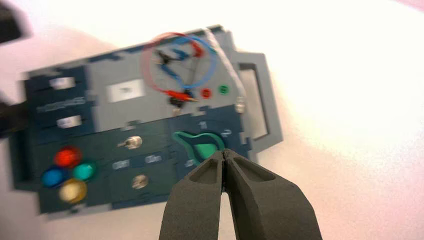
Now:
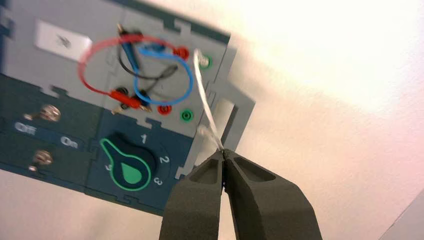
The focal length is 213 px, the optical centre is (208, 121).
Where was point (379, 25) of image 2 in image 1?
[399, 90]
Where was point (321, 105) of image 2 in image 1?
[360, 155]
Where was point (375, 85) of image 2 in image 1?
[409, 138]
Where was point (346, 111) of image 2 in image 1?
[385, 162]
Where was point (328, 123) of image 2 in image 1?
[370, 173]
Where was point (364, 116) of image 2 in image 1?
[405, 167]
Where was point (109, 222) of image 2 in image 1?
out of view
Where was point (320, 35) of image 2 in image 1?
[350, 97]
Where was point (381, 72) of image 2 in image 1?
[411, 127]
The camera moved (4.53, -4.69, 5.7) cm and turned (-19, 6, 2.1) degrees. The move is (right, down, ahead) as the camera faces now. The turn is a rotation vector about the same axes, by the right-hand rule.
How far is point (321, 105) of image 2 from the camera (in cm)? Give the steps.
Same point in image 1: (360, 155)
Lens distortion: small
Corrected for the turn = (360, 155) rotated by (19, -6, -2.1) degrees = (329, 79)
Disparity in y = 79 − 105 = -26 px
Pixels from centre = 79 − 121 = -42 px
Depth = (focal length × move down − pixels from centre × move ahead) ÷ disparity = (213 × (-4.69) − (-42) × 5.7) ÷ (-26) = (-998.97 − (-239.4)) ÷ (-26) = -759.57 ÷ (-26) = 29.2 cm
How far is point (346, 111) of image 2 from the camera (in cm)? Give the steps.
Same point in image 1: (385, 162)
Lens distortion: small
Corrected for the turn = (385, 162) rotated by (19, -6, -2.1) degrees = (350, 85)
Disparity in y = 85 − 111 = -26 px
Pixels from centre = 85 − 121 = -36 px
Depth = (focal length × move down − pixels from centre × move ahead) ÷ disparity = (213 × (-4.69) − (-36) × 5.7) ÷ (-26) = (-998.97 − (-205.2)) ÷ (-26) = -793.77 ÷ (-26) = 30.5 cm
